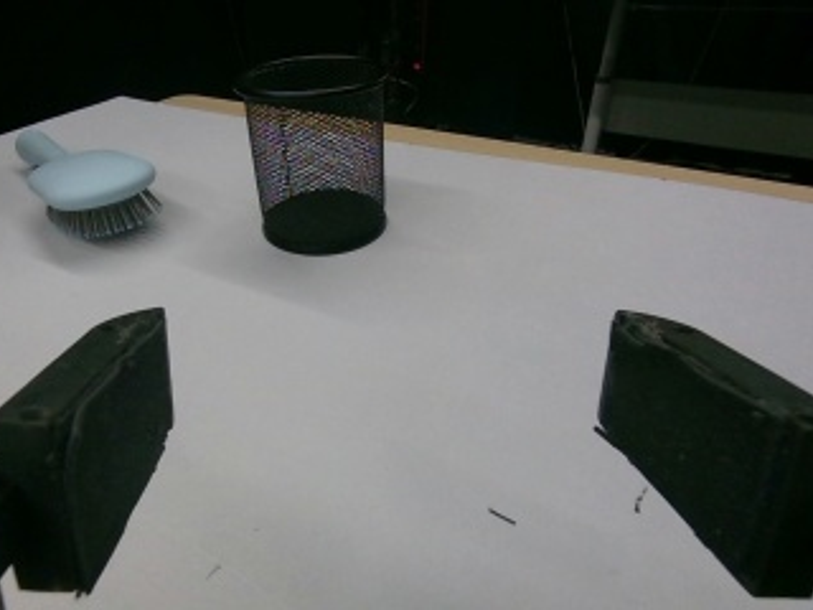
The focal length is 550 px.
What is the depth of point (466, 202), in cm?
38.9
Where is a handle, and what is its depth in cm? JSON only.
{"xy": [36, 148], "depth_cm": 46.1}
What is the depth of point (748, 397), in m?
0.068
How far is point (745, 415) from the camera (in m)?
0.067
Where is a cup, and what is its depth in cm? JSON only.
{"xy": [313, 95], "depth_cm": 28.2}
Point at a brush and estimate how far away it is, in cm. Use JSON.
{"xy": [90, 184], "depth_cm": 34.6}
